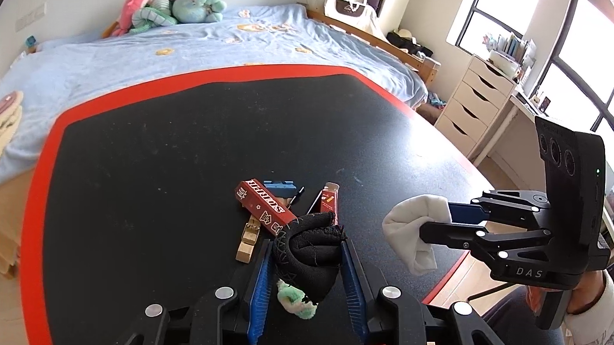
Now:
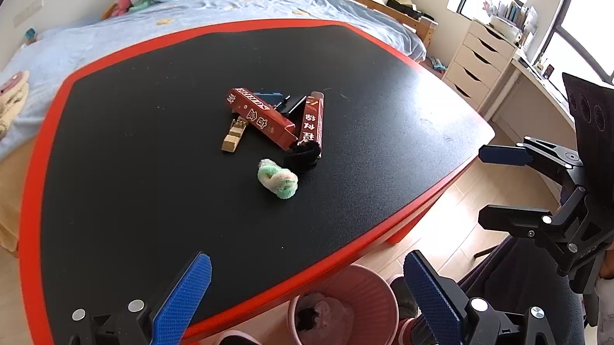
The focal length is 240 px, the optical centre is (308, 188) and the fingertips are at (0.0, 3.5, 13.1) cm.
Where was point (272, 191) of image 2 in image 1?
[293, 313]
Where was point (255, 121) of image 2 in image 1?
[269, 225]
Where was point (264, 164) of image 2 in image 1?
[284, 286]
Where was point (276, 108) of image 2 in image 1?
[290, 207]
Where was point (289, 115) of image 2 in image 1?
[305, 219]
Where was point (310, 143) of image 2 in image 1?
[330, 263]
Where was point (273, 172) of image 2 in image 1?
[294, 297]
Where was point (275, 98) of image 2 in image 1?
[288, 191]
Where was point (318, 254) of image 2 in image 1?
out of view
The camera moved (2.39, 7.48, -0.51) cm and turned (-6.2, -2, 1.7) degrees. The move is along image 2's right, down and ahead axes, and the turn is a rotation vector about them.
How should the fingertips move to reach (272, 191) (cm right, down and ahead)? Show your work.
Match in image 1: (293, 313)
Lens distortion: too large to triangulate
Depth by eye ≈ 18.0 cm
Right of the camera = (x - centre x) · depth / focal length = (272 - 308) · 18.0 / 240 = -2.7 cm
Down from the camera = (y - centre y) · depth / focal length = (191 - 188) · 18.0 / 240 = 0.2 cm
From the fingertips = (right, down, depth) - fingertips = (-2.7, 0.2, 18.0) - (0.0, 3.5, 13.1) = (-2.7, -3.3, 4.9) cm
Between the fingers? no
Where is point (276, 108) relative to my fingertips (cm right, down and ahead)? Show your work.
Match in image 1: (290, 207)
Lens distortion: small
Without the rotation = (290, 207) rotated by (6.2, 2, -1.7) degrees = (299, 181)
Disparity in y = 181 - 108 = 73 px
Pixels from centre = 181 - 188 = -7 px
Depth = (focal length · move down - pixels from centre · move ahead) / disparity = (240 · 7.48 - (-7) · (-0.51)) / 73 = (1795.2 - 3.57) / 73 = 1791.63 / 73 = 24.5 cm
Right of the camera ≈ -3.4 cm
Down from the camera ≈ -8.5 cm
From the fingertips = (right, down, depth) - fingertips = (-3.4, -8.5, 24.5) - (0.0, 3.5, 13.1) = (-3.4, -12.0, 11.4) cm
Between the fingers? no
